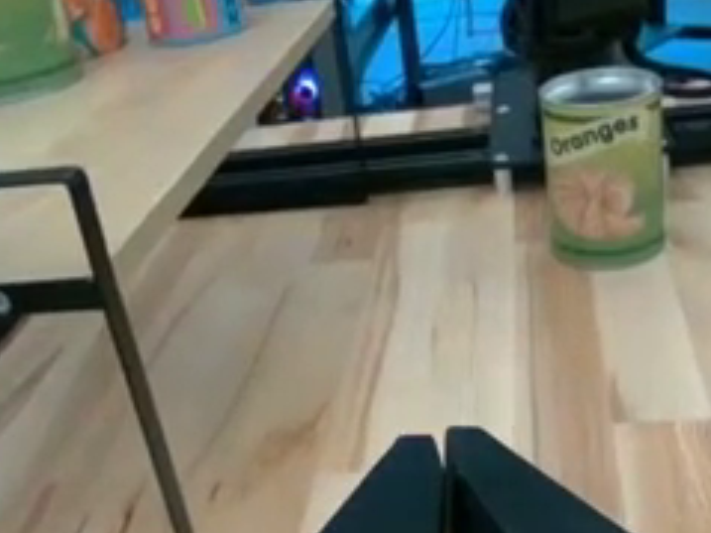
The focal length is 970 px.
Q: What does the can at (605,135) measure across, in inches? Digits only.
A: 2.5
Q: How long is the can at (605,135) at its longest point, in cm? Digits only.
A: 11.1
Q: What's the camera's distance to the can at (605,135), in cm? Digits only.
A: 52.3
